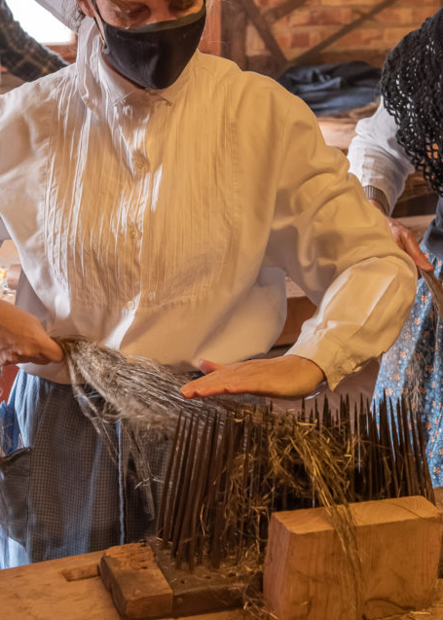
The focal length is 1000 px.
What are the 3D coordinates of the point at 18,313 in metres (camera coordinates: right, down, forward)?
(-0.30, 0.01, 1.45)

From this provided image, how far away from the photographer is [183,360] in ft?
4.89

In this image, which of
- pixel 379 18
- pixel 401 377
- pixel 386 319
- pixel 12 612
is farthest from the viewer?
pixel 379 18

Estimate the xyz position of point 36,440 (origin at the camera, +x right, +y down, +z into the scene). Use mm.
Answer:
(-277, 196, 1489)

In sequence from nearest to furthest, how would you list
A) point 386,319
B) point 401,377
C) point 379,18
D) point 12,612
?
point 12,612 < point 386,319 < point 401,377 < point 379,18

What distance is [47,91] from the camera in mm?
1523

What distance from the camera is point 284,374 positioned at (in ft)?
4.37

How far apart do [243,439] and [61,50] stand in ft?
13.1

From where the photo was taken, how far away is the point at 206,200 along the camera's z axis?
4.75 feet

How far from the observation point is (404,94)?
6.66 feet

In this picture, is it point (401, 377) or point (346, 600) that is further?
point (401, 377)

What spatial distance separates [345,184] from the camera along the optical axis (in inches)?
58.4

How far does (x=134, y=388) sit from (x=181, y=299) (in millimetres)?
165

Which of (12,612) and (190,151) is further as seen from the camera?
(190,151)

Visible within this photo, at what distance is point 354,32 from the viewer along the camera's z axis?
18.2 feet

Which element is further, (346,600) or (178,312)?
(178,312)

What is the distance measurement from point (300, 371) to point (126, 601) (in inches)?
15.4

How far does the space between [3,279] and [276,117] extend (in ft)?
5.82

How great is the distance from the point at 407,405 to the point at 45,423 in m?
0.54

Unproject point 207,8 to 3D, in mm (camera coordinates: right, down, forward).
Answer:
(-20, -438, 1434)

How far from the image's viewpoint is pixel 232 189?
57.3 inches

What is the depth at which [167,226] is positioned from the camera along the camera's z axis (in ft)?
4.72

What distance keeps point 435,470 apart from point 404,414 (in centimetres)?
79
